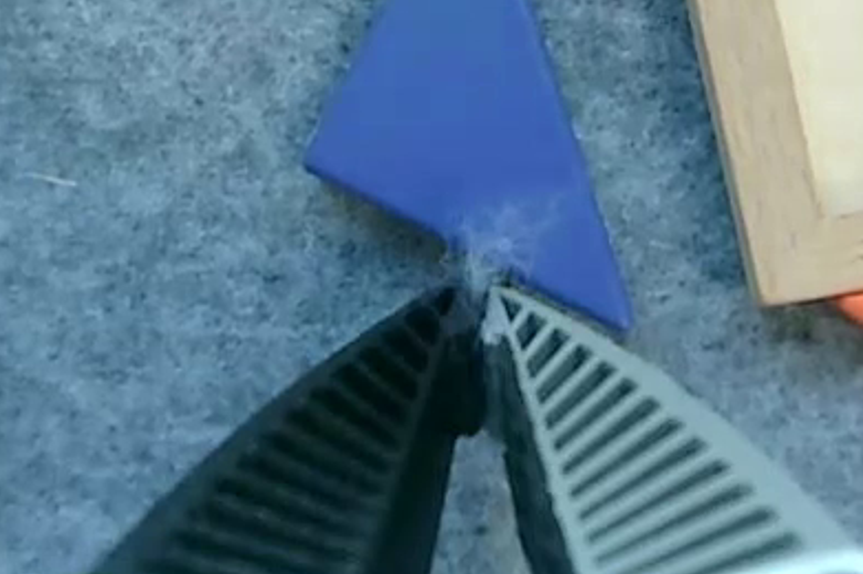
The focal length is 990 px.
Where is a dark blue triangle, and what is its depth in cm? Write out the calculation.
Pixel: (457, 126)
Endpoints: (305, 167), (557, 83)
Size in pixels = √((557 − 305)² + (167 − 83)²) = 266 px
Physical size ≈ 3.3 cm
Distance from the camera = focal length × physical size / size in pixels = 990 × 3.3 / 266 = 12.3 cm
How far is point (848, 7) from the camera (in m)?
0.12
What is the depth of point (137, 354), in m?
0.13
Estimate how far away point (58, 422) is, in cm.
13.1
